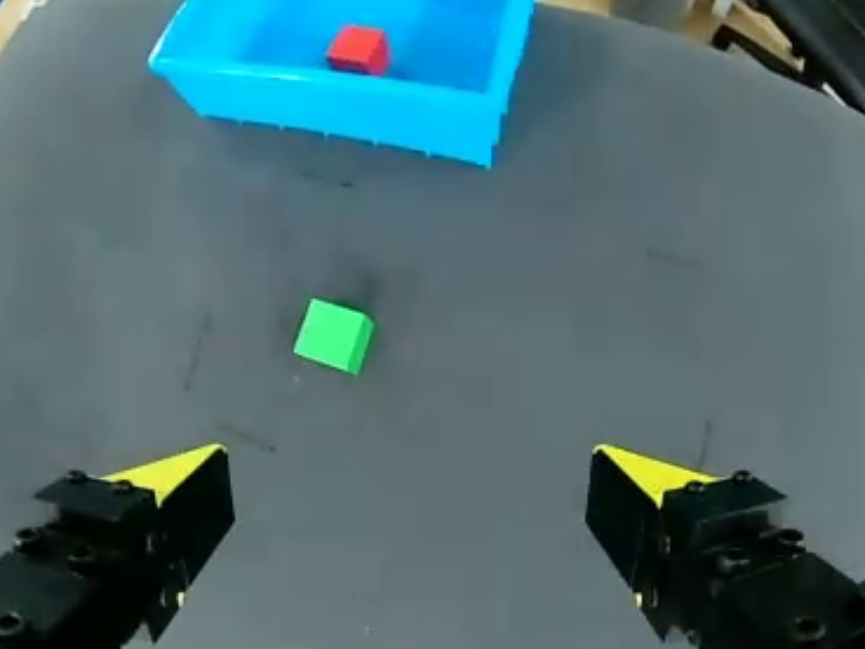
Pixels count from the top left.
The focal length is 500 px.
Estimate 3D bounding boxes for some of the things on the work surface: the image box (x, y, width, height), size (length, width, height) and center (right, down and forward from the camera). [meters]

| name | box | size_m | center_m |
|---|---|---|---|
| green cube | [294, 299, 80, 75] | [0.033, 0.030, 0.028] | [-0.049, 0.008, 0.258] |

